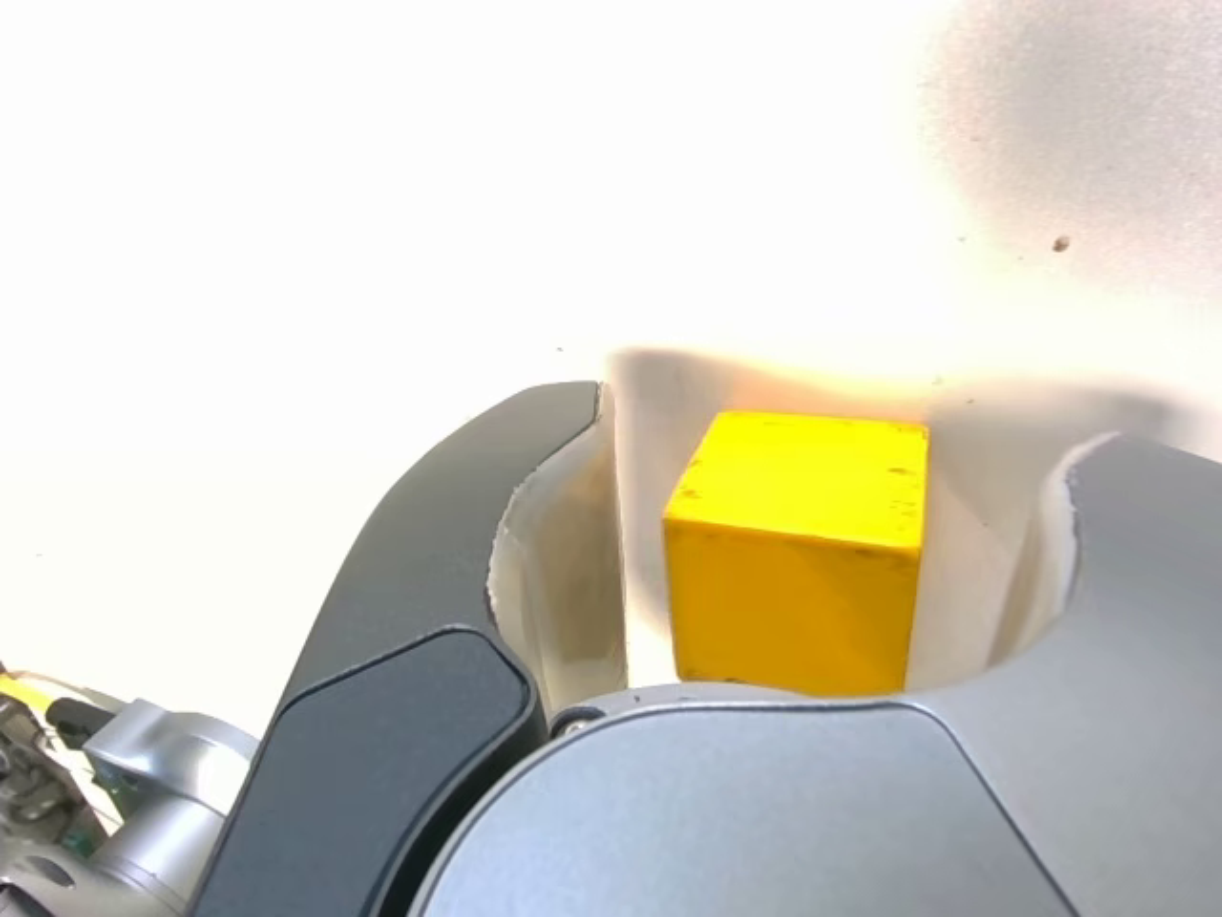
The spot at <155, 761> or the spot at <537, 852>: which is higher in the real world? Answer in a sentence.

Of the spot at <155, 761> and the spot at <537, 852>, the spot at <537, 852> is higher.

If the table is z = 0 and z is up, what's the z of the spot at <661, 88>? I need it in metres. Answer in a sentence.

Relative to the table, the height of the spot at <661, 88> is 0.000 m.

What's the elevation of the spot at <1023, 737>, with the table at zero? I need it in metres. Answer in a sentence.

The spot at <1023, 737> is 0.092 m above the table.

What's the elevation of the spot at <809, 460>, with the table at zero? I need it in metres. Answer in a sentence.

Measured up from the table, the spot at <809, 460> is at 0.023 m.

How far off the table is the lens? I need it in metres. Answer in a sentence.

The camera is 0.137 m above the table.

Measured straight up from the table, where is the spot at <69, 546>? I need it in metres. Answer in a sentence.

The spot at <69, 546> is 0.000 m above the table.

